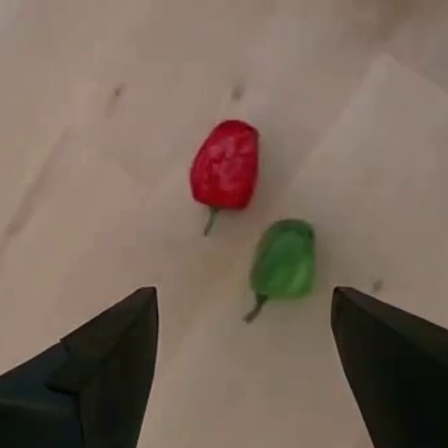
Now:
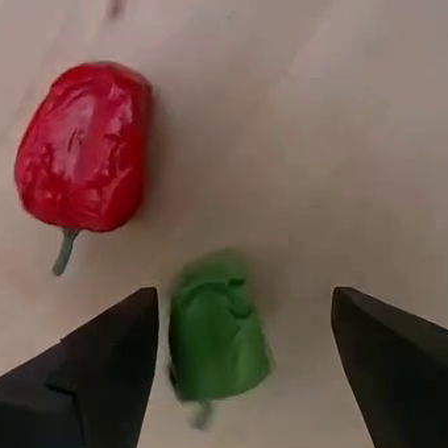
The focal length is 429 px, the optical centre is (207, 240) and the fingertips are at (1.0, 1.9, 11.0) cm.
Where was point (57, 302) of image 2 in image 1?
[197, 254]
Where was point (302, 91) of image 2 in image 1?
[341, 136]
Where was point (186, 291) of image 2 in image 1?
[279, 232]
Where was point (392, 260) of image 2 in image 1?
[395, 232]
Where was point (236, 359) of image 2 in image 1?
[295, 275]
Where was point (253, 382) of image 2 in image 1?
[297, 295]
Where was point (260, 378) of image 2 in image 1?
[302, 294]
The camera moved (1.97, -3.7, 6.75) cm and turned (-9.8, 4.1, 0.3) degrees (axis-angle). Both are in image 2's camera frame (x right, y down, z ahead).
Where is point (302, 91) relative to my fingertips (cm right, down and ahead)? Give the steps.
Match in image 1: (341, 136)
Lens distortion: small
Corrected for the turn = (341, 136) rotated by (9.8, -4.1, -0.3) degrees = (314, 56)
Disparity in y = 56 - 91 = -35 px
Pixels from centre = 56 - 240 = -184 px
Depth = (focal length * move down - pixels from centre * move ahead) / disparity = (429 * (-3.7) - (-184) * 6.75) / (-35) = (-1587.3 - (-1242)) / (-35) = -345.3 / (-35) = 9.9 cm
Right of the camera = (x - centre x) * depth / focal length = (302 - 207) * 9.9 / 429 = 2.2 cm
Down from the camera = (y - centre y) * depth / focal length = (91 - 240) * 9.9 / 429 = -3.4 cm
Offset = (right, down, depth) - fingertips = (2.2, -3.4, 9.9) - (1.0, 1.9, 11.0) = (1.2, -5.3, -1.1) cm
Between the fingers? no
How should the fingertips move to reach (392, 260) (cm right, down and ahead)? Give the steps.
Match in image 1: (395, 232)
Lens distortion: small
Corrected for the turn = (395, 232) rotated by (9.8, -4.1, -0.3) degrees = (362, 158)
Disparity in y = 158 - 260 = -102 px
Pixels from centre = 158 - 240 = -82 px
Depth = (focal length * move down - pixels from centre * move ahead) / disparity = (429 * (-3.7) - (-82) * 6.75) / (-102) = (-1587.3 - (-553.5)) / (-102) = -1033.8 / (-102) = 10.1 cm
Right of the camera = (x - centre x) * depth / focal length = (392 - 207) * 10.1 / 429 = 4.4 cm
Down from the camera = (y - centre y) * depth / focal length = (260 - 240) * 10.1 / 429 = 0.5 cm
Offset = (right, down, depth) - fingertips = (4.4, 0.5, 10.1) - (1.0, 1.9, 11.0) = (3.4, -1.4, -0.9) cm
Between the fingers? maybe
